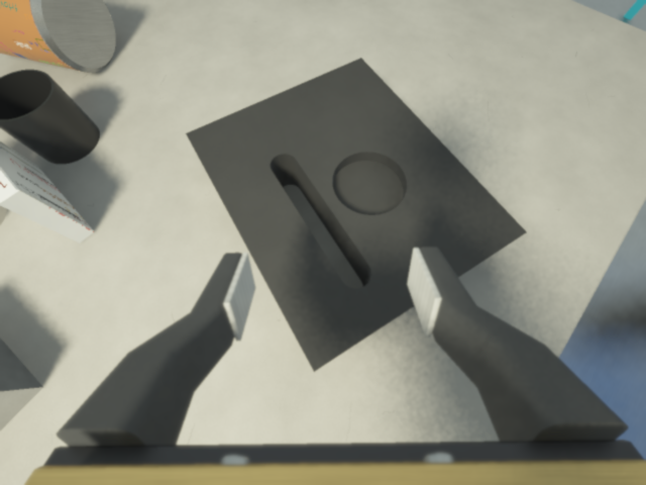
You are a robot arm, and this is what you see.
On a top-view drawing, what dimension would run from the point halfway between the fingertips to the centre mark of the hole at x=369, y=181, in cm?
8.1

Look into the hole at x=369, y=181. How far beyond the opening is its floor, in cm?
0.9

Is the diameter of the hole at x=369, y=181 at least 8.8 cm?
no

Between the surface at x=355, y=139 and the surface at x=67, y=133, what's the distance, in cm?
22.1

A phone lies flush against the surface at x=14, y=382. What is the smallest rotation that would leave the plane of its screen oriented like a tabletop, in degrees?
90

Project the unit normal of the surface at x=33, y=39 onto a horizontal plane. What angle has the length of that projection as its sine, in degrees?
79

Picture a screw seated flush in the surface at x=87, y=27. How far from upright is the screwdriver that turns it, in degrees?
90

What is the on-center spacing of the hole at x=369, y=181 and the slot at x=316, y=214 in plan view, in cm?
4.2

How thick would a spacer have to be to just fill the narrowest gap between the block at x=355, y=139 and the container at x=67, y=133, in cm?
9.8

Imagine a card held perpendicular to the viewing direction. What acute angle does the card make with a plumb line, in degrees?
68

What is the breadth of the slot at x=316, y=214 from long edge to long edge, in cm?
1.8

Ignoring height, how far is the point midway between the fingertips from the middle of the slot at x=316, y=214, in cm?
5.3

